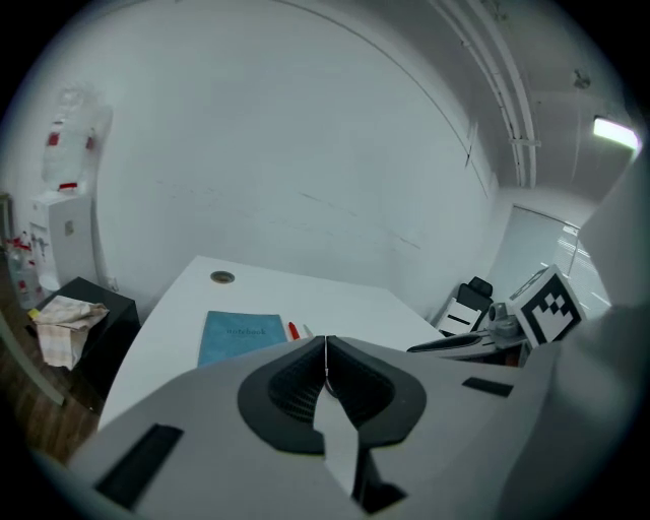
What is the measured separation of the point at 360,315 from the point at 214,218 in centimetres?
70.6

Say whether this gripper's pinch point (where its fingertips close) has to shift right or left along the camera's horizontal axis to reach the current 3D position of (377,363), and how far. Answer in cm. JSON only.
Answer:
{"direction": "right", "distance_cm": 1.8}

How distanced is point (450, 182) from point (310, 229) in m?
1.268

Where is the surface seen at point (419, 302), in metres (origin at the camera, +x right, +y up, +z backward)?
(1.001, -0.429, -1.434)

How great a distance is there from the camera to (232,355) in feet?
0.638

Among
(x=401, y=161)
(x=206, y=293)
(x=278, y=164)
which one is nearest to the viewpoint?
(x=206, y=293)

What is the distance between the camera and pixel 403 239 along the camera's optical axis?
1017 mm

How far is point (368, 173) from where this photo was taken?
0.747 metres

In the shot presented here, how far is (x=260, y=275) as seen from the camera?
478 millimetres

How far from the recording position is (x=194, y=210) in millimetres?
532

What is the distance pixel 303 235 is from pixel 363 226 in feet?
1.154

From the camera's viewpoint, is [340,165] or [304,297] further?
[340,165]

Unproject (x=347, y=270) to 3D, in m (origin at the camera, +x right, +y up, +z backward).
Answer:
(0.143, -0.057, -0.934)

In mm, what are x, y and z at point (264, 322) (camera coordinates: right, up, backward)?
(-123, -125, -291)

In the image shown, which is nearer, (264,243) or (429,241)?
(264,243)

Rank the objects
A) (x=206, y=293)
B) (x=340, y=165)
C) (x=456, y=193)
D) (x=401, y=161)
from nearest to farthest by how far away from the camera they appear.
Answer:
(x=206, y=293)
(x=340, y=165)
(x=401, y=161)
(x=456, y=193)

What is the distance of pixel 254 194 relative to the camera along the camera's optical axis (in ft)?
1.994

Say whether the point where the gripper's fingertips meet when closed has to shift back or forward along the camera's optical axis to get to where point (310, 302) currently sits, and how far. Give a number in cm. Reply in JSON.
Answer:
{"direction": "forward", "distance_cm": 33.9}

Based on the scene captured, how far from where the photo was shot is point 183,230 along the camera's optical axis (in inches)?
21.17

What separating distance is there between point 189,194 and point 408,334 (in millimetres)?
1016

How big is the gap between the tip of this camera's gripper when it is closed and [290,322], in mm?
242

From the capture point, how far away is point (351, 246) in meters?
0.881

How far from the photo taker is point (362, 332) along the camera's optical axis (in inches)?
15.38

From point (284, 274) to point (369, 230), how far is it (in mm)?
577

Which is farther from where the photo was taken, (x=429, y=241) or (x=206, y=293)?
(x=429, y=241)

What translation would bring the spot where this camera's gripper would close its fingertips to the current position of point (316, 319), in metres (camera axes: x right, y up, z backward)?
(-0.029, -0.097, -0.272)

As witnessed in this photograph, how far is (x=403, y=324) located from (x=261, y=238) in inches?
27.74
